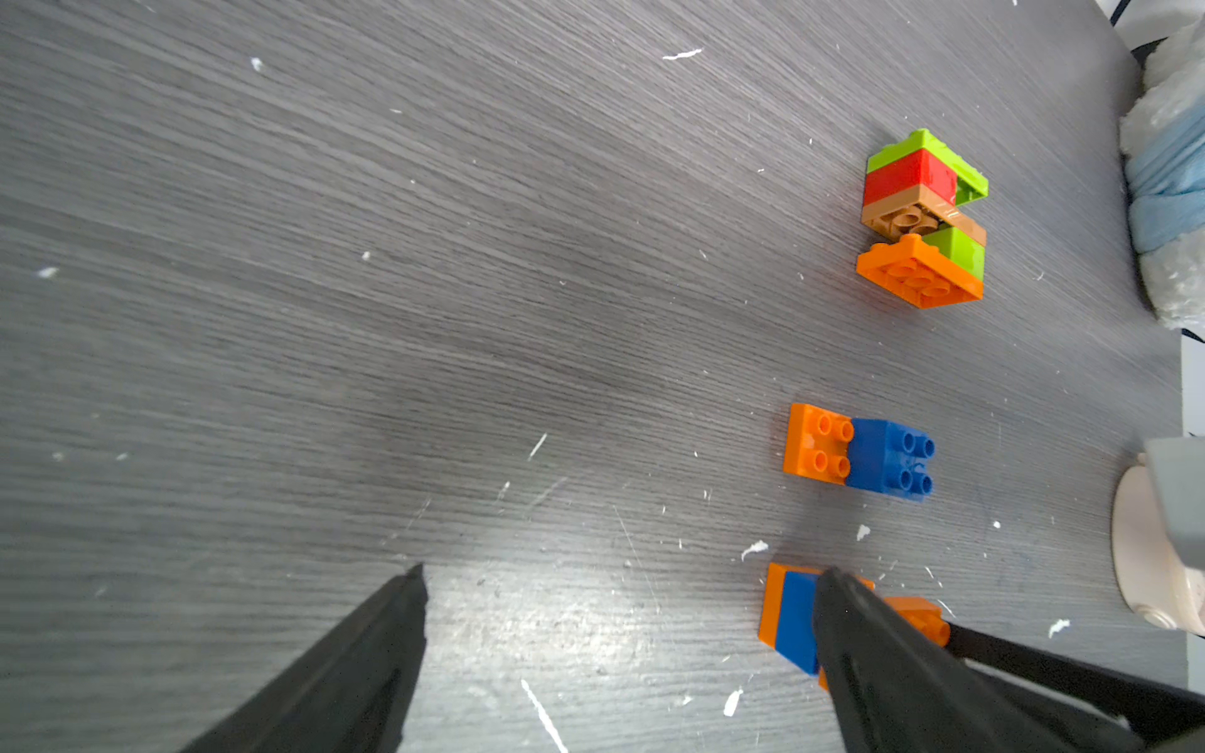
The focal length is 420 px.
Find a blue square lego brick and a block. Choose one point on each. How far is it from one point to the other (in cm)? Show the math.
Blue square lego brick: at (893, 450), depth ≈ 19.5 cm
Block: at (818, 430), depth ≈ 19.5 cm
Difference across the image ≈ 3.6 cm
Depth difference = 19.5 - 19.5 = 0.0 cm
Straight-line distance = √(difference across the image² + depth difference²) = √(3.6² + 0.0²) = 3.6 cm
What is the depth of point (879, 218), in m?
0.24
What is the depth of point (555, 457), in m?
0.15
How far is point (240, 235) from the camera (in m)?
0.12
